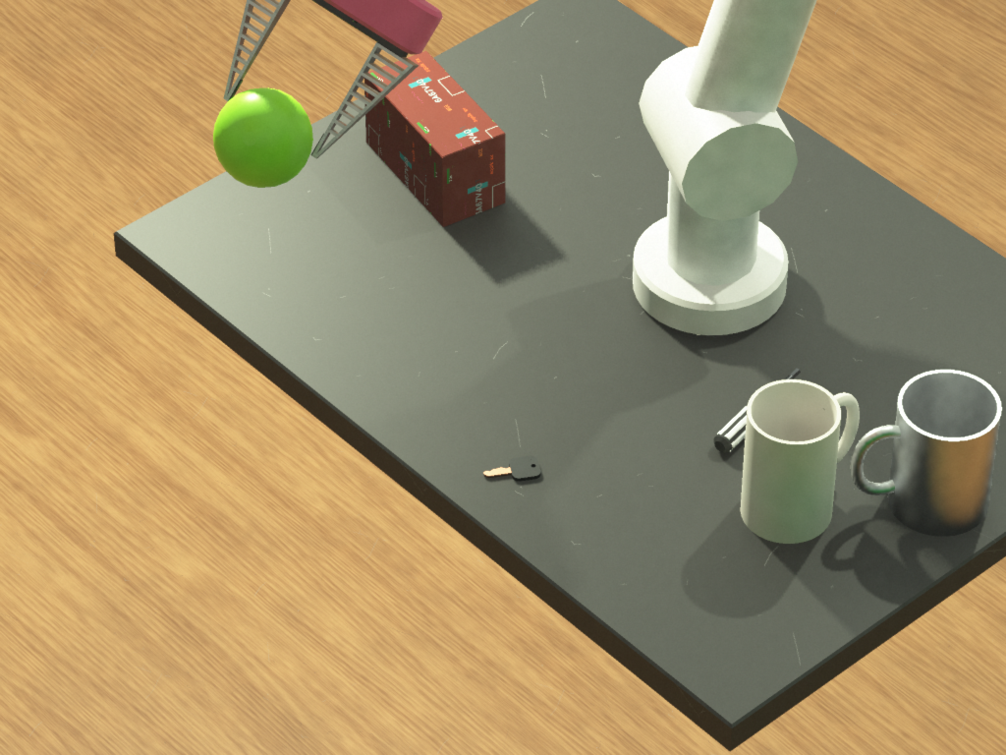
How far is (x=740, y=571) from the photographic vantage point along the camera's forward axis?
281.4 centimetres

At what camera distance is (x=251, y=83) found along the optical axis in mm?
4707

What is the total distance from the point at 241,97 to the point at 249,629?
1.33 m

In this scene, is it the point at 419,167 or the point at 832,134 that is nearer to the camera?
the point at 419,167

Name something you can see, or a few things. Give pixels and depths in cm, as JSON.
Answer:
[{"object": "box", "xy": [438, 142], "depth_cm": 307.0}]

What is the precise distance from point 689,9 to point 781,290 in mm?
1850

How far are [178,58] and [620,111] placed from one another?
161.8cm

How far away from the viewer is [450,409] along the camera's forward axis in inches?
115.95

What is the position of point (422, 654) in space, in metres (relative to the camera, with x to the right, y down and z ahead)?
(-0.087, 0.302, 3.981)

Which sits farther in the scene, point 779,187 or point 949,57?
point 949,57

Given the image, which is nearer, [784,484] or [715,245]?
[784,484]

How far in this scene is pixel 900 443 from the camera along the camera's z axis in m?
2.81

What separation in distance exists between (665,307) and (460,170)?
21.9 cm

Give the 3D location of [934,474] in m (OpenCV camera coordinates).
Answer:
(0.331, 0.074, 2.798)

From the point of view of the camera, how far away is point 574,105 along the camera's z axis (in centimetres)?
323.0

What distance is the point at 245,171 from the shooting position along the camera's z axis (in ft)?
9.10

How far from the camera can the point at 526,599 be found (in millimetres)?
4041

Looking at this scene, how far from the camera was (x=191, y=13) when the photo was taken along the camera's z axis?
15.793 feet
